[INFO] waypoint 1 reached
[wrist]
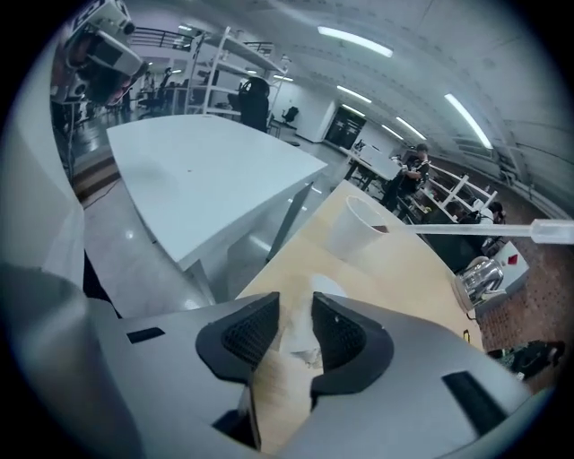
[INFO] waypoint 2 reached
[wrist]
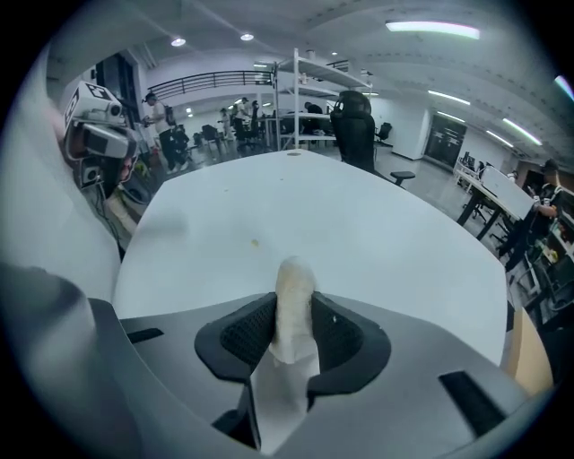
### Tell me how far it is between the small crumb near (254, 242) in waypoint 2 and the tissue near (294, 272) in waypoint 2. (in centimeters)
Approximately 7.7 centimetres

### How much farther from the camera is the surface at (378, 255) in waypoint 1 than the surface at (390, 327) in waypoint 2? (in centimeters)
12.7 centimetres

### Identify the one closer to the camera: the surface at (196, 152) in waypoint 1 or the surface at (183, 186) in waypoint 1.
The surface at (183, 186) in waypoint 1

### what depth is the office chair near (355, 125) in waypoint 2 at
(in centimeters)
Approximately 64.9 centimetres

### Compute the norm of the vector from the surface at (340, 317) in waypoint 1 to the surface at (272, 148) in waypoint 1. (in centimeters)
Approximately 48.6 centimetres

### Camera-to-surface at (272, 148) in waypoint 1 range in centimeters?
Approximately 41.7 centimetres

